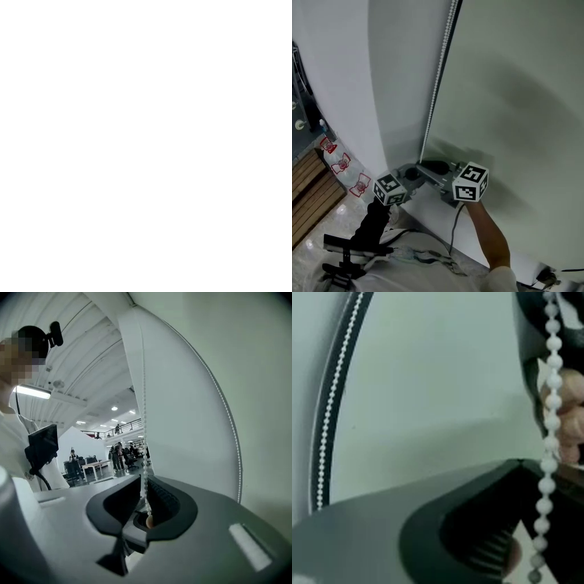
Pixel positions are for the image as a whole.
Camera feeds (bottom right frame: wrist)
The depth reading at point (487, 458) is 20.8 centimetres.
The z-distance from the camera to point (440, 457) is 20.2 centimetres.
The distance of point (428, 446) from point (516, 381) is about 10.8 centimetres.
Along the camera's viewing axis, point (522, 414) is 20.8 centimetres out.
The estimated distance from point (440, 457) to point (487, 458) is 4.5 centimetres.
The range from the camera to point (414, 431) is 19.4 centimetres.
